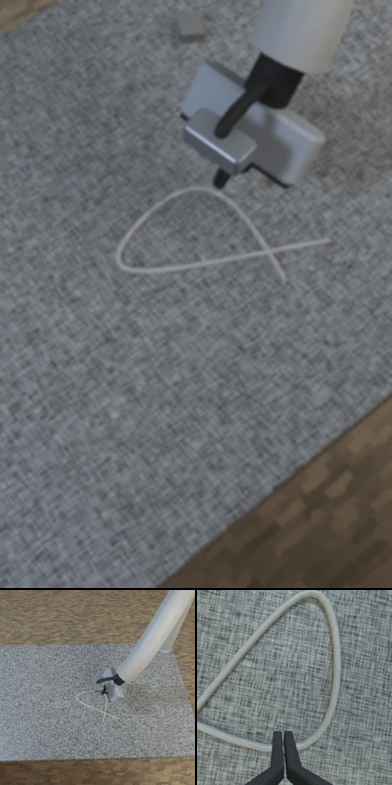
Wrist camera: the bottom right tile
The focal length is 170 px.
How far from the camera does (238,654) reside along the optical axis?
0.139 metres

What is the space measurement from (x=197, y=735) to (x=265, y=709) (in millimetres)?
62

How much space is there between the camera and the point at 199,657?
5.40 inches

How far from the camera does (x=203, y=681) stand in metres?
0.137

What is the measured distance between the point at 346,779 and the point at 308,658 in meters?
0.113

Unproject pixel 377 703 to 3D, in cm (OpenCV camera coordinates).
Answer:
(7.4, 1.5, 17.0)

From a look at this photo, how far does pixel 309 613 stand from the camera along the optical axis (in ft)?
0.525

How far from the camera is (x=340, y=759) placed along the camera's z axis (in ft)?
0.525

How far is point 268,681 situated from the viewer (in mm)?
149

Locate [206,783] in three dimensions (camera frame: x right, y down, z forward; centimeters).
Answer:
(-7.3, 8.1, 13.4)

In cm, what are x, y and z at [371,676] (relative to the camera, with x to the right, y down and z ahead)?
(6.9, -1.0, 17.0)

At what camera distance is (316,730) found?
0.153 metres

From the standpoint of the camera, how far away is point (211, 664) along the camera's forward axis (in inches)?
5.48

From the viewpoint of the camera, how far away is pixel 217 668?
0.140 meters
